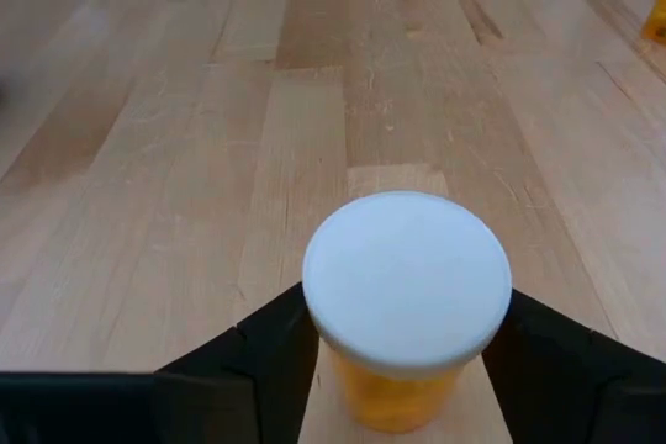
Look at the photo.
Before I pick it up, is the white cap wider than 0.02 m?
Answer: Yes
